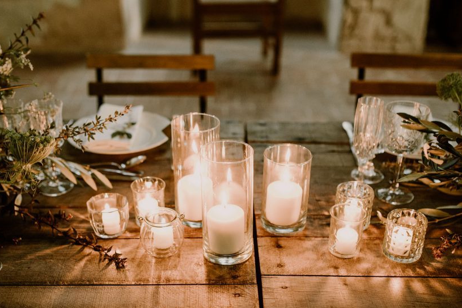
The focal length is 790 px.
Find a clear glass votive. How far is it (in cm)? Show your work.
Location: (227, 201)
Opposite edges: (227, 140), (228, 264)
Apparent size = √((228 − 227)² + (264 − 140)²) = 124 px
Physical size ≈ 20.3 cm
Distance from the camera = focal length × physical size ÷ apparent size = 790 × 20.3 ÷ 124 = 129.3 cm
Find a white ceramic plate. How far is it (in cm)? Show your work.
Location: (143, 139)
Opposite edges: (71, 144), (169, 123)
Apparent size = √((169 − 71)² + (144 − 123)²) = 100 px
Physical size ≈ 21.7 cm
Distance from the camera = focal length × physical size ÷ apparent size = 790 × 21.7 ÷ 100 = 171.4 cm
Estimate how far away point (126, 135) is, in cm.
166.9
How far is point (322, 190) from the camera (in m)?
1.555
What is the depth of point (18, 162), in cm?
129.1
